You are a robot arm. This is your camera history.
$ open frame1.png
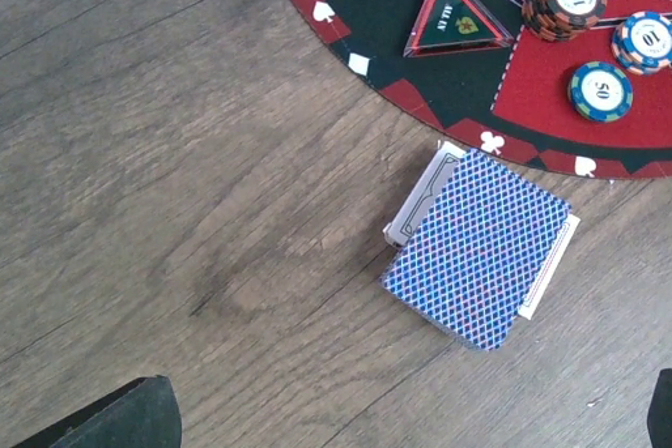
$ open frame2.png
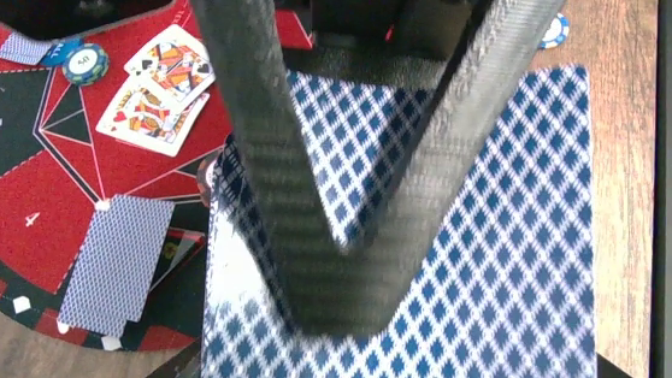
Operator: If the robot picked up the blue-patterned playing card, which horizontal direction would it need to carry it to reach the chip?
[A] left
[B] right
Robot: A
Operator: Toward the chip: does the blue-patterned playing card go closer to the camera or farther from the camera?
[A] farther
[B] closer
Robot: A
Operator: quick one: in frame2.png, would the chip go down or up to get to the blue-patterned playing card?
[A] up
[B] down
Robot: B
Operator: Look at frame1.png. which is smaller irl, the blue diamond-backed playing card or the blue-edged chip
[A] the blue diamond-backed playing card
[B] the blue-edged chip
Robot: B
